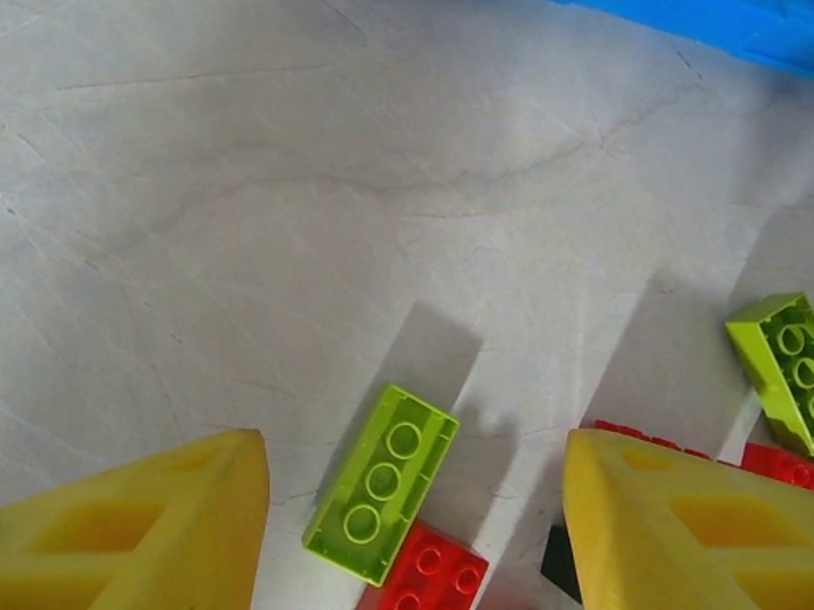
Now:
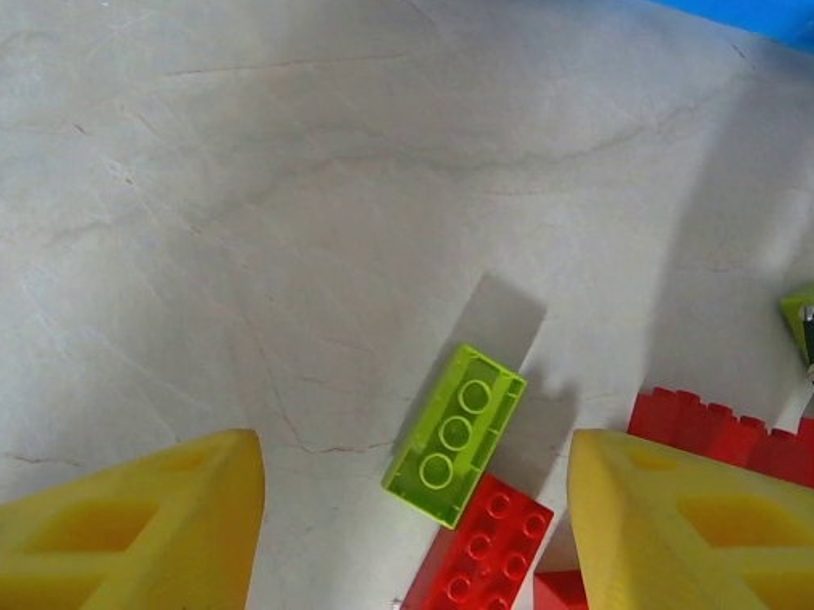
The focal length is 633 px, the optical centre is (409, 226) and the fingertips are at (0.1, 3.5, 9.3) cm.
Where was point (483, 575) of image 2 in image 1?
out of view
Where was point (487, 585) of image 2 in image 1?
out of view
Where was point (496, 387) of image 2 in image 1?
[428, 429]
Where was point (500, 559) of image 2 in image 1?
out of view
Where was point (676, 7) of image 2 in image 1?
[619, 15]
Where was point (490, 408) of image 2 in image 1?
[421, 452]
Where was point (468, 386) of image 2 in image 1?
[396, 429]
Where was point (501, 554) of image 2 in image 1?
out of view
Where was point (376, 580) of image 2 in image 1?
out of view
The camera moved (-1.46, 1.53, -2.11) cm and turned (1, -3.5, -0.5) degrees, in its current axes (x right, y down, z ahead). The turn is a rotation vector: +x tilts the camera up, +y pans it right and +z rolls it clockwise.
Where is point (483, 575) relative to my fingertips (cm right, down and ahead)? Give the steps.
Same point in image 1: out of view, so can't triangulate
Depth by eye ≈ 23.0 cm
Right of the camera = (x - centre x) · depth / focal length = (483 - 409) · 23.0 / 633 = 2.7 cm
Down from the camera = (y - centre y) · depth / focal length = (575 - 226) · 23.0 / 633 = 12.7 cm
From the fingertips = (right, down, depth) - fingertips = (2.7, 12.7, 23.0) - (0.1, 3.5, 9.3) = (2.6, 9.2, 13.7) cm
Between the fingers? no
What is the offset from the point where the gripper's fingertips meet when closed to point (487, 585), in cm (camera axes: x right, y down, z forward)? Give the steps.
Same point in image 1: out of view, so can't triangulate
Depth by eye ≈ 23.1 cm
Right of the camera = (x - centre x) · depth / focal length = (487 - 409) · 23.1 / 633 = 2.8 cm
Down from the camera = (y - centre y) · depth / focal length = (585 - 226) · 23.1 / 633 = 13.1 cm
From the fingertips = (right, down, depth) - fingertips = (2.8, 13.1, 23.1) - (0.1, 3.5, 9.3) = (2.7, 9.6, 13.8) cm
Between the fingers? no
